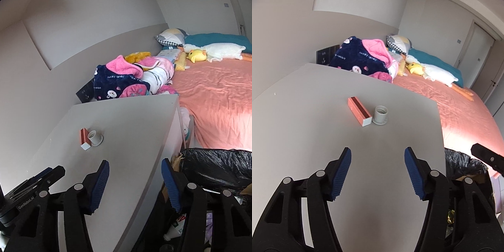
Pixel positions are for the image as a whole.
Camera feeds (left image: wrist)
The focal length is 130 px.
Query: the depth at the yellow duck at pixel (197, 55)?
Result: 96.9 centimetres.
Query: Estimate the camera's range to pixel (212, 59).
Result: 91.3 centimetres.
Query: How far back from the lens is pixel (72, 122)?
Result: 45.0 centimetres.
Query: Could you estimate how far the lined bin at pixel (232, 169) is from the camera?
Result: 20.9 centimetres.
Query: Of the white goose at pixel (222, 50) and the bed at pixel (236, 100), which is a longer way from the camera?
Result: The white goose.
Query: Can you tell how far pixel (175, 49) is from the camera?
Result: 124.2 centimetres.
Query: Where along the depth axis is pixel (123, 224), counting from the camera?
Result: 13.9 centimetres.
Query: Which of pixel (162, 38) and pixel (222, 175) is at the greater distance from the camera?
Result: Pixel (162, 38).
